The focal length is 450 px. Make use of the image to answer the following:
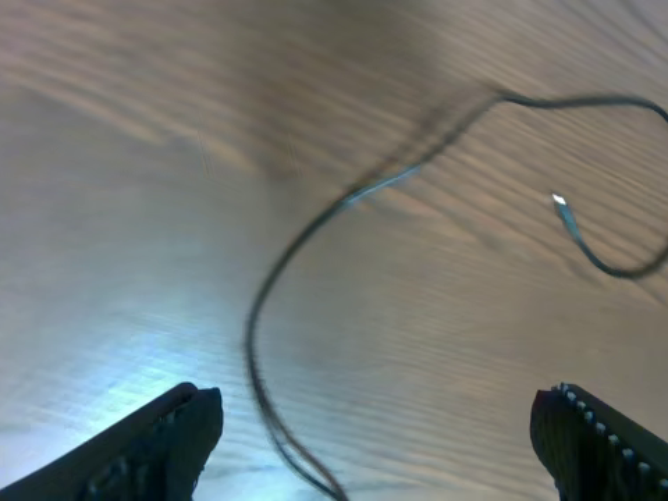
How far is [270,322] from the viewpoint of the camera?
30.2 cm

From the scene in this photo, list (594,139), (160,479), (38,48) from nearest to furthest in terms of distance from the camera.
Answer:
(160,479) < (38,48) < (594,139)

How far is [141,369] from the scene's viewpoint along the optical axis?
288 mm

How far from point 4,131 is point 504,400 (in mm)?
370

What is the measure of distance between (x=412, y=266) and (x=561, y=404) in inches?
9.13

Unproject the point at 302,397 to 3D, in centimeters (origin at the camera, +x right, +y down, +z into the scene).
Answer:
(-2.0, 9.9, 30.8)

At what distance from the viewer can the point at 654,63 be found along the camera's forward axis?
353 mm

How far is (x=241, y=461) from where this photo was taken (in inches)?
11.90

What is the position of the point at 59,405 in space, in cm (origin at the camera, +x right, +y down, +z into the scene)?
(-16.1, 9.1, 28.1)

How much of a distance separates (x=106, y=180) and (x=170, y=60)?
3.22 inches

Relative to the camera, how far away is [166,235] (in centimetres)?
28.8

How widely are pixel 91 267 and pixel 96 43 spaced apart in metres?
0.131

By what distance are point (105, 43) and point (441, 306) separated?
27.1cm

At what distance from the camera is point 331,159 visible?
30.5 cm

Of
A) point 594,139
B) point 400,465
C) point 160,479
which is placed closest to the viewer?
point 160,479

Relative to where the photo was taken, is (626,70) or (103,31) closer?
(103,31)

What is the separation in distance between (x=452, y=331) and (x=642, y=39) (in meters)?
0.290

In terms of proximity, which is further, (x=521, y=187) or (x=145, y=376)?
(x=521, y=187)

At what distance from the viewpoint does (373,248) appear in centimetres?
31.3

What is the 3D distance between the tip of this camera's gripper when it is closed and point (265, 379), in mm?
221

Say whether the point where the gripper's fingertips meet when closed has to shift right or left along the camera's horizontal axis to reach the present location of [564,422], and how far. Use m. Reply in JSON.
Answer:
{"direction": "right", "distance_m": 0.037}

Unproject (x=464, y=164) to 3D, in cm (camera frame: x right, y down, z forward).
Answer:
(9.5, -6.3, 32.3)

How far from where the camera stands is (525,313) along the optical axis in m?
0.338

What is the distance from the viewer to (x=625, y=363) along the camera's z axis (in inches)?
14.09

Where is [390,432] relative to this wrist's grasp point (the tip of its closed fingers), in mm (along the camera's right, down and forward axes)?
(32, 96, 226)

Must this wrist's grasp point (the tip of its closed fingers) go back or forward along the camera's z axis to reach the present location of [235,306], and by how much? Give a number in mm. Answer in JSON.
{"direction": "forward", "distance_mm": 203}

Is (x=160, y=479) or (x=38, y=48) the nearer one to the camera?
(x=160, y=479)
